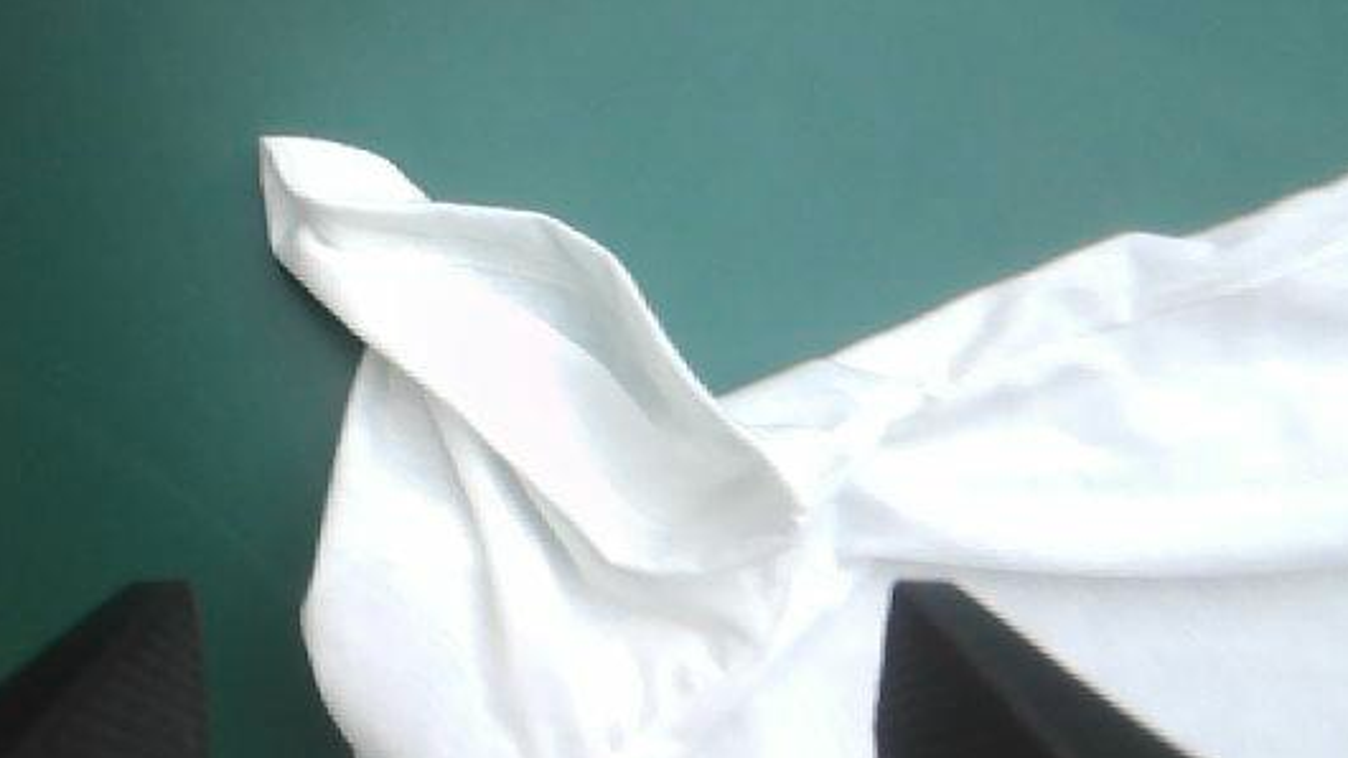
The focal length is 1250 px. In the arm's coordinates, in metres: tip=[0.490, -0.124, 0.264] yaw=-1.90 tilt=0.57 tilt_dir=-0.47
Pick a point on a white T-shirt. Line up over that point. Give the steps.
White T-shirt: at (596, 599)
Going straight down, the gripper lands at: (481, 630)
Error right in the picture ≈ 0.027 m
Error up in the picture ≈ 0.006 m
Picture right, in the arm's axes = (cos(yaw), sin(yaw)) = (cos(-1.90), sin(-1.90)) = (-0.323, -0.946)
Picture up, in the arm's axes = (-sin(yaw), cos(yaw)) = (0.946, -0.323)
Move = error right × picture right + error up × picture up = 0.027 × (-0.323, -0.946) + 0.006 × (0.946, -0.323) = (-0.003, -0.027) m
Goal = tip + move = (0.490, -0.124) + (-0.003, -0.027) = (0.487, -0.151) m
Length of the move = √((-0.003)² + (-0.027)²) = 0.027 m
Lined up before moving (within 0.02 m)? 0.027 ≥ 0.02, so no
